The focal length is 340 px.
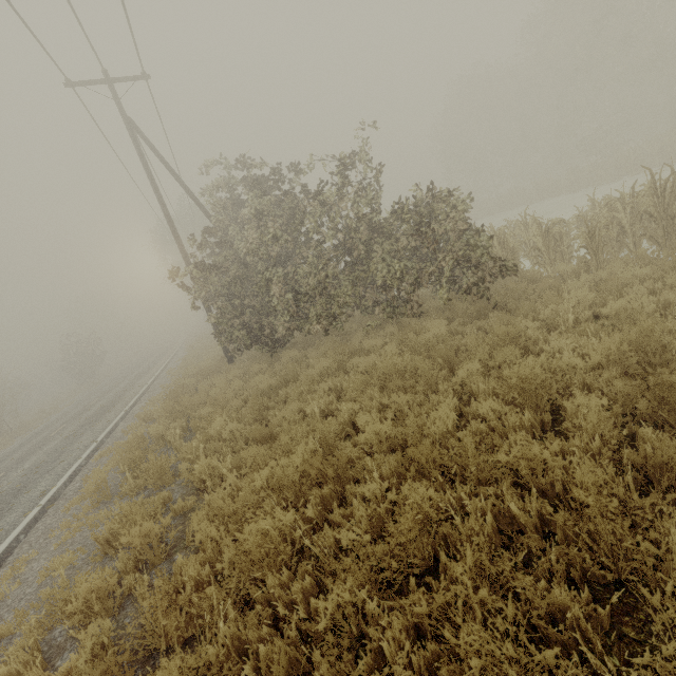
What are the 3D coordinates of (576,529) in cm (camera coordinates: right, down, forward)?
(178, 143, 252)

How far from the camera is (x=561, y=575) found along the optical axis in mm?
2445

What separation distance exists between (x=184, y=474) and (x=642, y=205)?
11034mm

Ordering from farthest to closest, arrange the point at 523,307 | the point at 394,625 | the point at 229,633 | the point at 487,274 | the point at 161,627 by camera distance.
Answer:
the point at 487,274 → the point at 523,307 → the point at 161,627 → the point at 229,633 → the point at 394,625

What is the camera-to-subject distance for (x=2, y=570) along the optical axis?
583 centimetres

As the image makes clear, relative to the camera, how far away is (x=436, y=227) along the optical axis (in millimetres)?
8086

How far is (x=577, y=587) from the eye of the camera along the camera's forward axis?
253cm

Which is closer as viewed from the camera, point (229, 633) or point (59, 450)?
point (229, 633)

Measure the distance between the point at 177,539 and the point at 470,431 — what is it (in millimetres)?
4375

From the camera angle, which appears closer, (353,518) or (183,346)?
(353,518)

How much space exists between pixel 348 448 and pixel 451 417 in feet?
5.24

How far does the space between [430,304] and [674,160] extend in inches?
870

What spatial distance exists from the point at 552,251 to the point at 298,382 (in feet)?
24.9

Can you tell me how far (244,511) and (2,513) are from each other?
7.77m

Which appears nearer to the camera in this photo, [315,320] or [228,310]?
[315,320]

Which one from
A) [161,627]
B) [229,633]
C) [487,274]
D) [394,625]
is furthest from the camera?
[487,274]

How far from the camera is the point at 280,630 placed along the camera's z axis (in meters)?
3.08

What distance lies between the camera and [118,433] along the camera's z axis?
11.7 meters

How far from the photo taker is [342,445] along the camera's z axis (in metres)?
5.25

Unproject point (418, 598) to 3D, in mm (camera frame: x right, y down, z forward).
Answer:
(592, 1906, 2475)

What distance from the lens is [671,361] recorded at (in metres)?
4.11

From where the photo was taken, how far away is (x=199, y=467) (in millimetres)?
5598
